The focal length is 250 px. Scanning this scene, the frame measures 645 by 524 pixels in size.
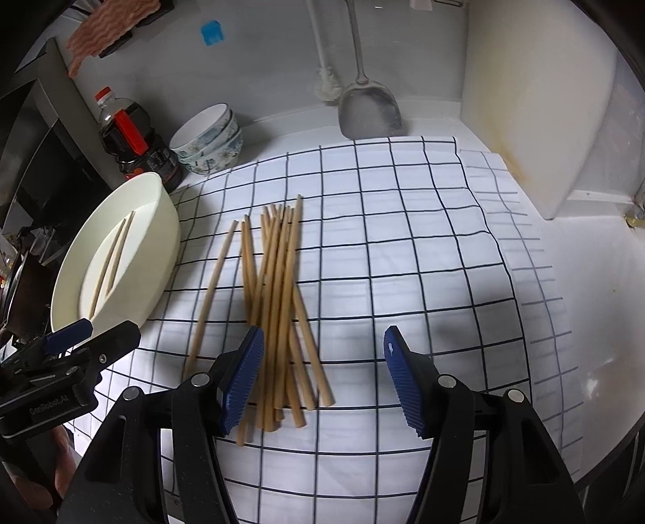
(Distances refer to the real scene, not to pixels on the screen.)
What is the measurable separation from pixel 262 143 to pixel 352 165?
21.0 cm

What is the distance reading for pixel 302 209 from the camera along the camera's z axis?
291 mm

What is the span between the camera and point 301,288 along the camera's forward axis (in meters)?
0.24

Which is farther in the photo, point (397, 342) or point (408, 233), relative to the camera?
point (408, 233)

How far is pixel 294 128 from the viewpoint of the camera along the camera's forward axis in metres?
0.40

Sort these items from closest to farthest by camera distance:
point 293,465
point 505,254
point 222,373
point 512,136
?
point 222,373
point 293,465
point 505,254
point 512,136

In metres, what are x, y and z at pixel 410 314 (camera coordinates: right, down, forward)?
(0.075, 0.034, 0.207)

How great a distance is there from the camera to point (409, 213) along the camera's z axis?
25.9 cm

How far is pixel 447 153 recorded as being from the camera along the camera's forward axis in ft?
0.92

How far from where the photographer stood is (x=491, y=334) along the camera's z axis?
17.8cm

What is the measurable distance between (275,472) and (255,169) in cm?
36.2

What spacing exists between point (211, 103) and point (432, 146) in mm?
382

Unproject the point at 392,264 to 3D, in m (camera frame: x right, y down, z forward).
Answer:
(0.066, -0.010, 0.233)

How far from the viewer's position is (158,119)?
334mm

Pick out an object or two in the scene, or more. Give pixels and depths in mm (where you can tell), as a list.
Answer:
- white cutting board [535, 121]
- metal spatula [368, 109]: 293 mm
- dark sauce bottle [133, 137]: 270 mm
- white oval tray [161, 242]: 243 mm
- checked cloth [402, 242]: 242 mm

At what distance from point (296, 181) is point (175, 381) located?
28.1 cm

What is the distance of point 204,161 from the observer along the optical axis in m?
0.32

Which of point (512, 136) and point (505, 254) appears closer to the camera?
point (505, 254)
